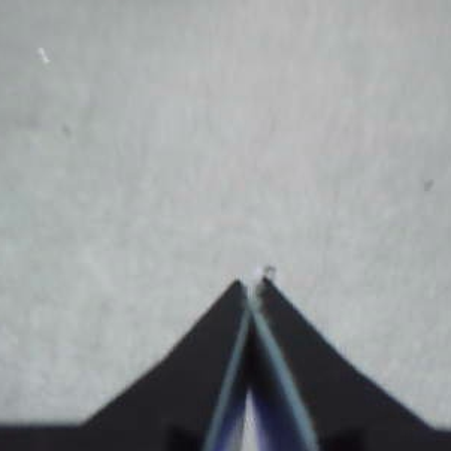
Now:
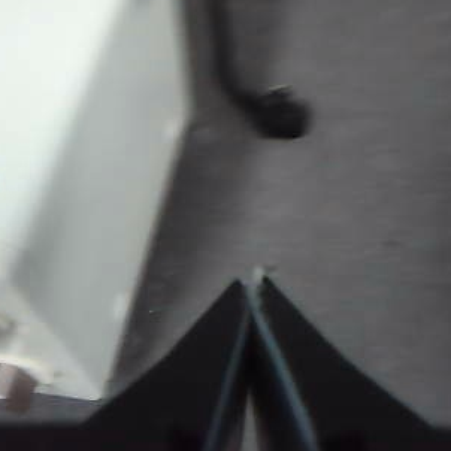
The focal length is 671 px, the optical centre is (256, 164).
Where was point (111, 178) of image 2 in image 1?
out of view
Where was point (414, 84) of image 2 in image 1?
out of view
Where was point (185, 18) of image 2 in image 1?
out of view
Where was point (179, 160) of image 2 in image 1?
out of view
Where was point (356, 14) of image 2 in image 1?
out of view
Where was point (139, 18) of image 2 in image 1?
out of view
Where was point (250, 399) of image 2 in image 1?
on the gripper
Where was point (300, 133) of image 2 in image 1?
out of view
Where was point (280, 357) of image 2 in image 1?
on the gripper
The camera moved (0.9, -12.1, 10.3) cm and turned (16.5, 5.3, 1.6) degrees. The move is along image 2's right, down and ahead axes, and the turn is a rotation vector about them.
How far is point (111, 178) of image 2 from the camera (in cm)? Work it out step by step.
In image 1: out of view, so can't triangulate
Depth by eye ~ 31.8 cm
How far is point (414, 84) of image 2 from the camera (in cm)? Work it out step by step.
In image 1: out of view, so can't triangulate
Depth by eye ~ 52.2 cm
